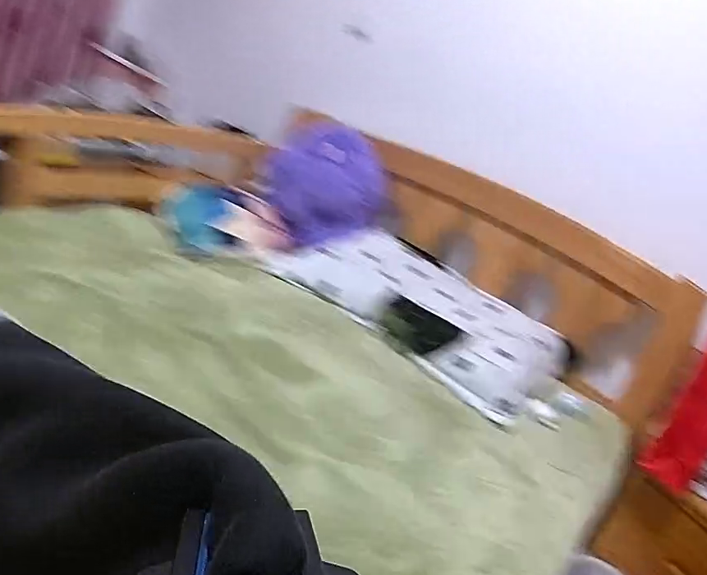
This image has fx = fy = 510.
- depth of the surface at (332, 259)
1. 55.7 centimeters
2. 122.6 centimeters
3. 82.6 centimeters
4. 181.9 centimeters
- 2. 122.6 centimeters
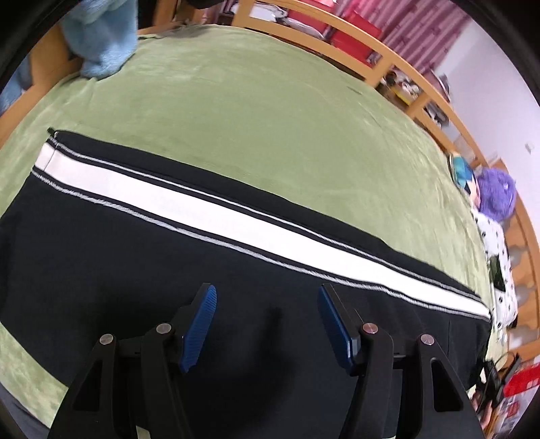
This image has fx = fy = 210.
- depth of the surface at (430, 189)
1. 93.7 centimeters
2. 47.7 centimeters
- 2. 47.7 centimeters
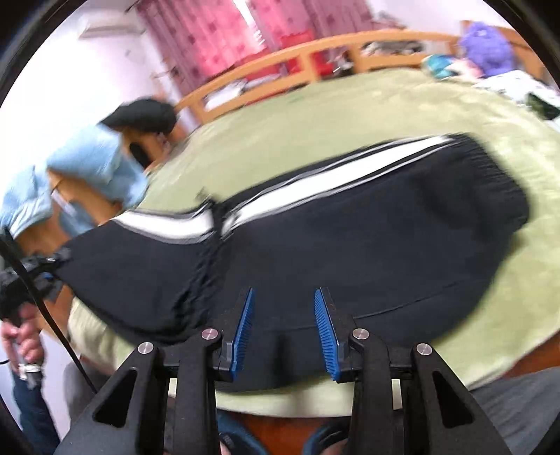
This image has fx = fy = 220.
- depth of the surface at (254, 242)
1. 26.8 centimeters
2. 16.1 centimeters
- 1. 26.8 centimeters
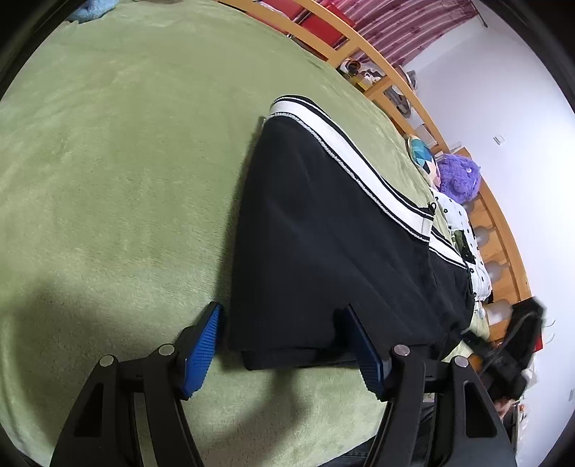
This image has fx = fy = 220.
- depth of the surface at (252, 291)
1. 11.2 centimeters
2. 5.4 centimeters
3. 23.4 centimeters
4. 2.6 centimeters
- 1. 11.2 centimeters
